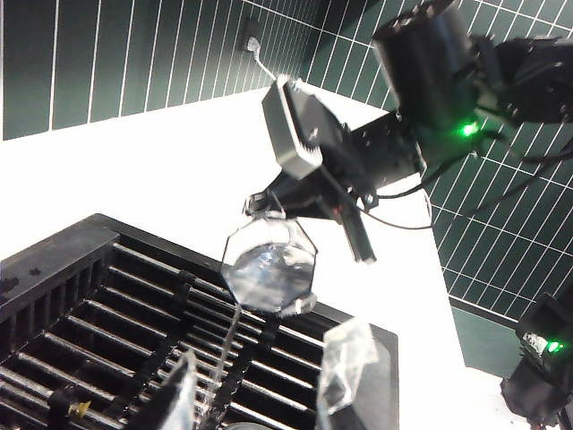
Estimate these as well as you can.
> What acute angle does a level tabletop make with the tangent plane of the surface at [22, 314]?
Around 87 deg.
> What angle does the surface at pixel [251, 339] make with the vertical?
Around 8 deg.
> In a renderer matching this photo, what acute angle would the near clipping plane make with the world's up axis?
Around 24 deg.
